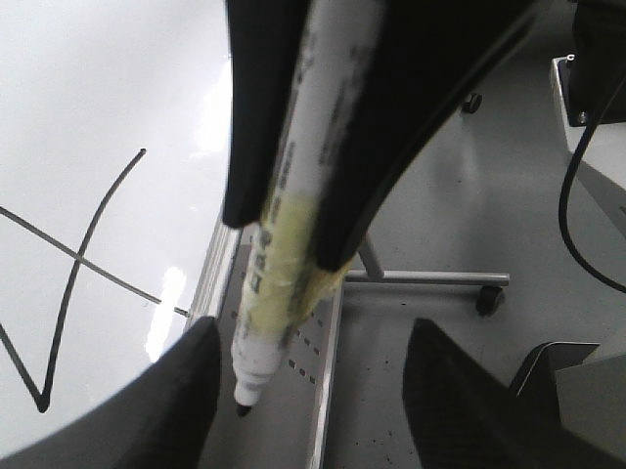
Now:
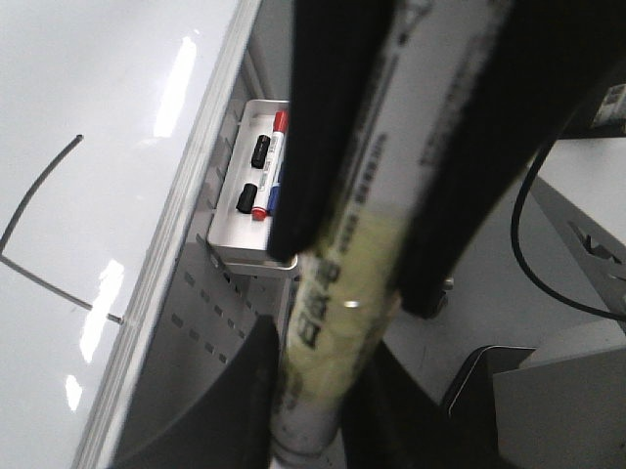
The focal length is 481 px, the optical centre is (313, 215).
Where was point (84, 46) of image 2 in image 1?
[143, 69]
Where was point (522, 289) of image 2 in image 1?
[584, 284]
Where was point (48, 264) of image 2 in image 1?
[122, 264]
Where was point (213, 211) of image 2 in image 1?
hidden
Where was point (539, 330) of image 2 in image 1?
[603, 325]
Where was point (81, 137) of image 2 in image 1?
[144, 150]
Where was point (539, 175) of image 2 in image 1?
[584, 160]
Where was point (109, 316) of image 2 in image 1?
[176, 309]
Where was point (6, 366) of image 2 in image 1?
[91, 355]
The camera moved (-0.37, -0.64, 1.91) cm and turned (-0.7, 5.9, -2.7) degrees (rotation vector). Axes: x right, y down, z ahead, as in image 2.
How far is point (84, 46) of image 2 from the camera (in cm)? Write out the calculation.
In image 1: (143, 69)
Lens distortion: small
Corrected for the turn = (143, 69) rotated by (0.7, -5.9, 2.7) degrees = (92, 47)
Parallax in x = 92 − 84 = 8 px, too small to triangulate
Estimated depth ≈ 33.4 cm
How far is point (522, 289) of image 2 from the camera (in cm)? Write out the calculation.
In image 1: (584, 284)
Lens distortion: small
Corrected for the turn = (584, 284) rotated by (0.7, -5.9, 2.7) degrees = (519, 286)
Parallax in x = 519 − 522 = -3 px, too small to triangulate
Estimated depth ≈ 114.9 cm
